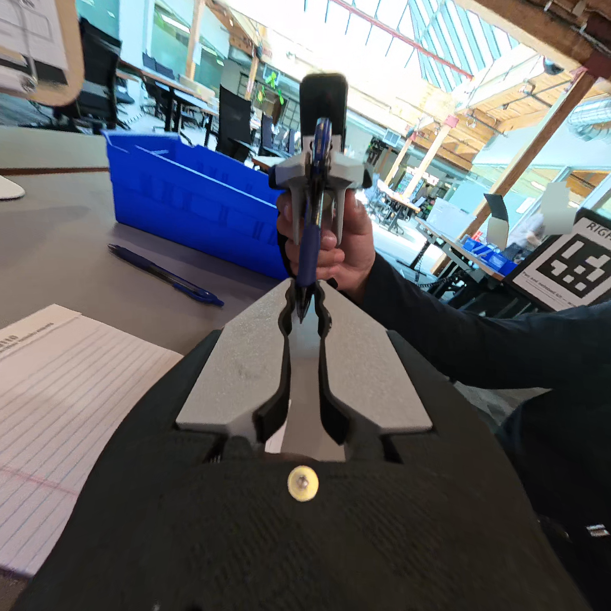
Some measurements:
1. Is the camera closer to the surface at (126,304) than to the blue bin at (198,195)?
yes
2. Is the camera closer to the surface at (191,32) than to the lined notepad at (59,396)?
no
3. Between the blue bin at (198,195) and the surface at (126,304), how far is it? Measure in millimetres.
approx. 159 mm
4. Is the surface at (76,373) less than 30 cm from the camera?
yes
